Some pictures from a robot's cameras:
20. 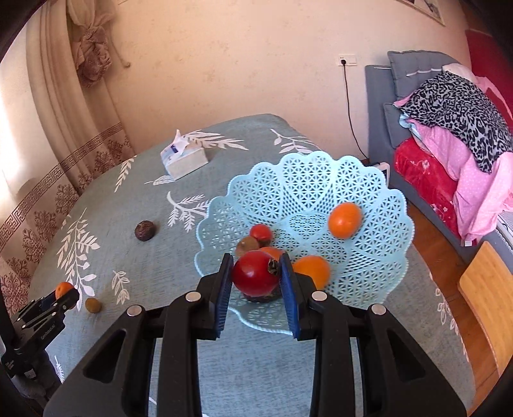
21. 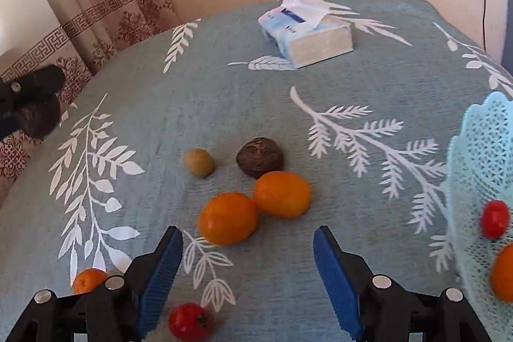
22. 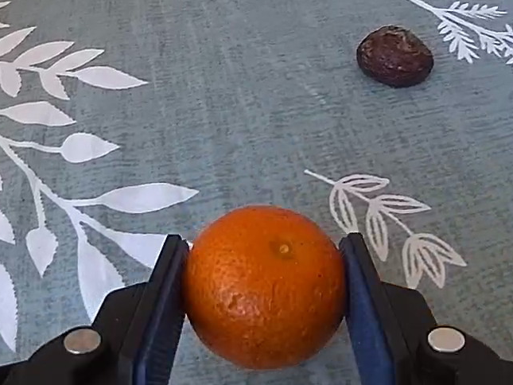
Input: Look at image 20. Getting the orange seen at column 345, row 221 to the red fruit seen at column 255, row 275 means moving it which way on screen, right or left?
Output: Left
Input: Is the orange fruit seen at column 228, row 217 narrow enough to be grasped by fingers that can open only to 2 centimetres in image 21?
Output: Nope
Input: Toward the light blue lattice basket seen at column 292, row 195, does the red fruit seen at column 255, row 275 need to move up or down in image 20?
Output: Up
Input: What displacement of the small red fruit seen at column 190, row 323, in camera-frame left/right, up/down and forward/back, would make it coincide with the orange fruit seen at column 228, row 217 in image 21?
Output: Right by 2.3 centimetres, up by 6.4 centimetres, forward by 3.5 centimetres
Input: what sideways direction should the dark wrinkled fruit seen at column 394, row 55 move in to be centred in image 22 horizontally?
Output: Left
